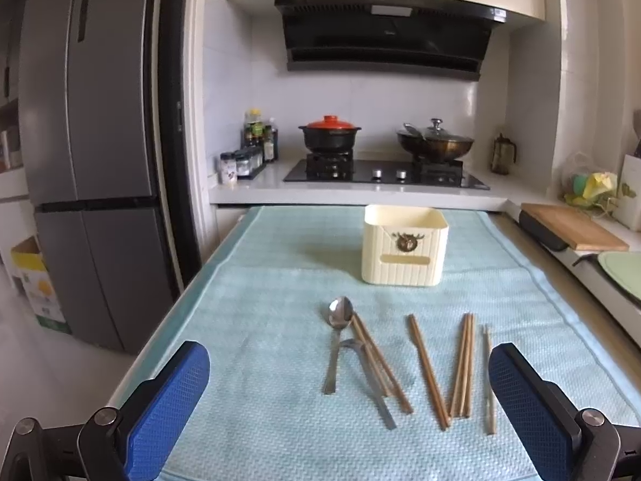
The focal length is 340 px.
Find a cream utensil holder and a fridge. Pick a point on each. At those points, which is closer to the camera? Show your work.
Cream utensil holder: at (405, 239), depth ≈ 60.8 cm
Fridge: at (86, 127), depth ≈ 89.4 cm
Compare the depths: 60.8 < 89.4
Answer: cream utensil holder
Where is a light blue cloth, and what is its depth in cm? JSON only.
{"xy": [267, 447], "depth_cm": 32.3}
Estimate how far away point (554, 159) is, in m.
1.06
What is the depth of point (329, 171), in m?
1.25
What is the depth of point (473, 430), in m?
0.34
